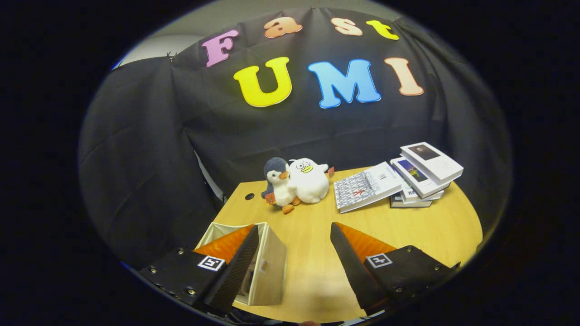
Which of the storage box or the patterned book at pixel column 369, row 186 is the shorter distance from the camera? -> the storage box
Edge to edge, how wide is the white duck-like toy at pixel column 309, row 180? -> 15.5 centimetres
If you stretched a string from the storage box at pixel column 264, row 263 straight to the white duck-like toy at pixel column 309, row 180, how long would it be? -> 37.0 centimetres
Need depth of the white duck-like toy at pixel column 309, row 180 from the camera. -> 55.5 centimetres
